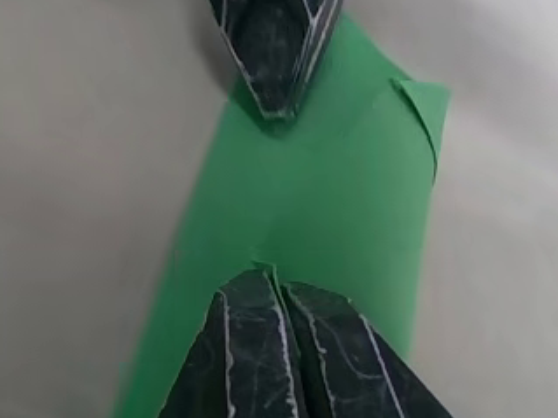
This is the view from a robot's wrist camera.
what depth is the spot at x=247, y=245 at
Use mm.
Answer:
112
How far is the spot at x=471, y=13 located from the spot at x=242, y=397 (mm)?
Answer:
181
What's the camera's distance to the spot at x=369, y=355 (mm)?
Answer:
74
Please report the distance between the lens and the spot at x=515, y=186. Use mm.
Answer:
171
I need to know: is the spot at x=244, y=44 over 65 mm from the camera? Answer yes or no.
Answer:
Yes
